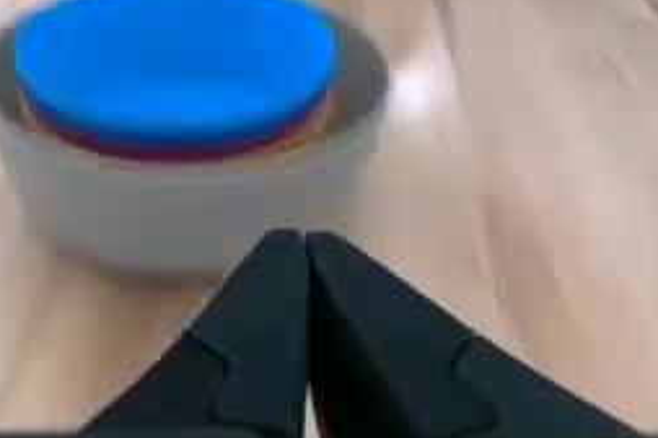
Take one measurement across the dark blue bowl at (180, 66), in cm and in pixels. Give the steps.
Actual size ~ 11.6 cm
Edge pixels: (16, 64), (335, 64)
Size in the image = 335 - 16 = 319 px
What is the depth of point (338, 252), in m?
0.10
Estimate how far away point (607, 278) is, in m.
0.31
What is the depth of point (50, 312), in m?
0.28
